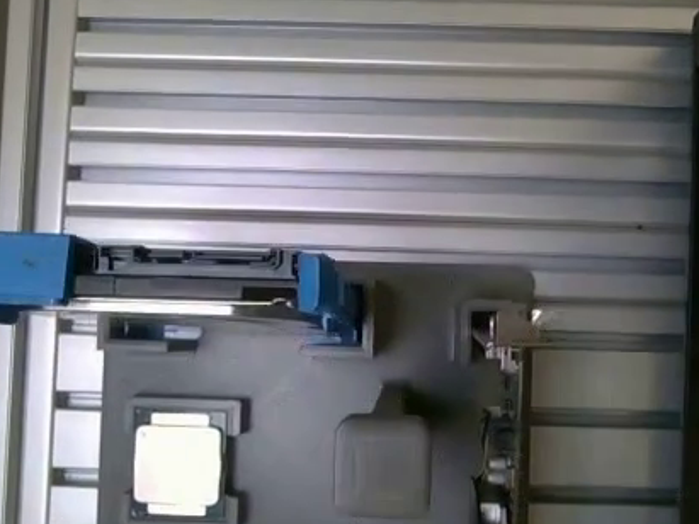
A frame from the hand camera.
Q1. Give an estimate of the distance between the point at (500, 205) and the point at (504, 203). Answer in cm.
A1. 0.2 centimeters

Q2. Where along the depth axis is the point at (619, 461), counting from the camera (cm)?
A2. 32.7 centimeters

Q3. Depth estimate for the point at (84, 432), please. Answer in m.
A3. 0.353 meters

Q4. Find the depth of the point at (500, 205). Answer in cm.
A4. 34.7 centimeters

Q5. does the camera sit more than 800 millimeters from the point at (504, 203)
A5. no

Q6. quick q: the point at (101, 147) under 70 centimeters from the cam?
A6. yes

